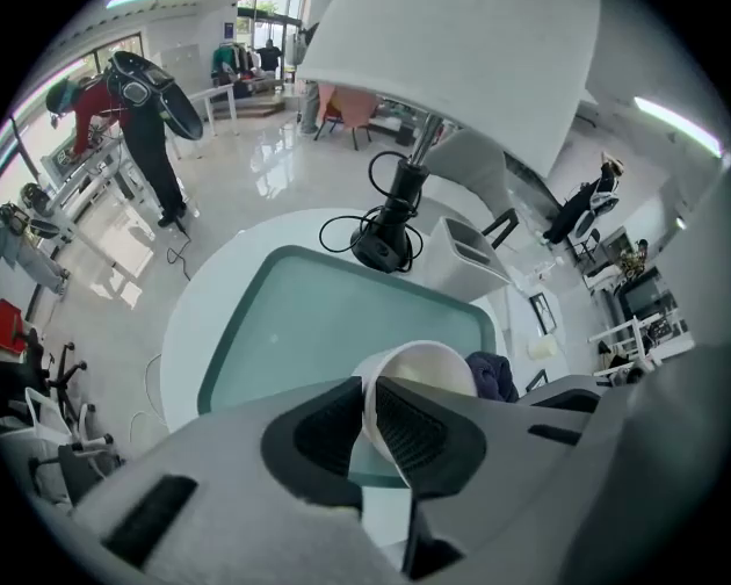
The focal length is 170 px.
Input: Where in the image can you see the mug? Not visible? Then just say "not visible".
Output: x=431, y=358
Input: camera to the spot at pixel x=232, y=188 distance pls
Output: 1.158 m.
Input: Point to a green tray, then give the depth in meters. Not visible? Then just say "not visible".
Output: x=297, y=326, 0.192 m
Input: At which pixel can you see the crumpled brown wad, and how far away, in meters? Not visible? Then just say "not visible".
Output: not visible
